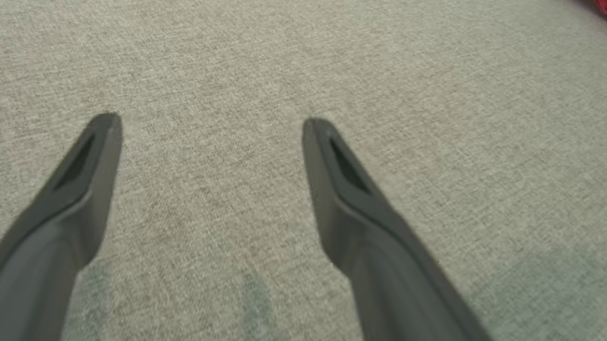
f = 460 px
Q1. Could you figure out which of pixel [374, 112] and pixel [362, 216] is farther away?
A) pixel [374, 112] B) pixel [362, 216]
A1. A

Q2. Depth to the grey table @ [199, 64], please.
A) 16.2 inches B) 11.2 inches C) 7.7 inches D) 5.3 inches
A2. C

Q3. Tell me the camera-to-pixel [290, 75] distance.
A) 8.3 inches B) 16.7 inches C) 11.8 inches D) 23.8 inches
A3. A

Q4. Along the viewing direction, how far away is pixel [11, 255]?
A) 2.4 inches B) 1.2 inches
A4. A

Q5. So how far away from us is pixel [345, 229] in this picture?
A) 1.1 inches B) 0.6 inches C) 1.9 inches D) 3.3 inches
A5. D

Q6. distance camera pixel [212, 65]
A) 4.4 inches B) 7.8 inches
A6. B

